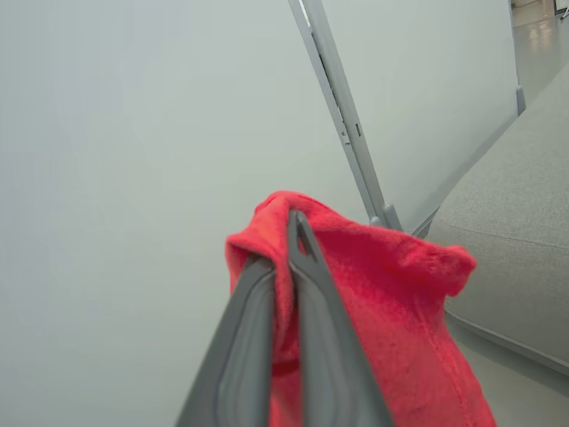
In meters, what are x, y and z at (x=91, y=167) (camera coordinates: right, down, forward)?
(-0.309, -0.074, 0.447)

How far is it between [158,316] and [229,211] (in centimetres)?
24.5

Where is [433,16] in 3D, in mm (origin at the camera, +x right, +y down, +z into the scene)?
(454, -598, 846)

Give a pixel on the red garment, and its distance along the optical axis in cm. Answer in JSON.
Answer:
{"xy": [382, 285], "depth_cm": 12.9}

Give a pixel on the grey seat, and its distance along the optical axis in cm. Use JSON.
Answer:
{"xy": [549, 196], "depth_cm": 46.6}

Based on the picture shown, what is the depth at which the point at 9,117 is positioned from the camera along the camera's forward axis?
37.4 centimetres

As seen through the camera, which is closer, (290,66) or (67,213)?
(67,213)

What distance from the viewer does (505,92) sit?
115.8 cm

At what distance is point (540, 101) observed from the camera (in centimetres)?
74.7

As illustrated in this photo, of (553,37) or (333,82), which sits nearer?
(333,82)

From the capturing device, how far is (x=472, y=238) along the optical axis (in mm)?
515

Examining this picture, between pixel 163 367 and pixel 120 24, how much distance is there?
625 millimetres

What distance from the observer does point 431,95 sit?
89.8 centimetres

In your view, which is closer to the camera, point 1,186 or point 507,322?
point 1,186

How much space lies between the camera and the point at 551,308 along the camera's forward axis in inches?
17.05

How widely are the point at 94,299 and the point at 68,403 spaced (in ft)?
0.64

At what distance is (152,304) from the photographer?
0.54 meters

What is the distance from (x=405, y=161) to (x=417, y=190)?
0.12 meters

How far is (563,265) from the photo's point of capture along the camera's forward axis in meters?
0.41
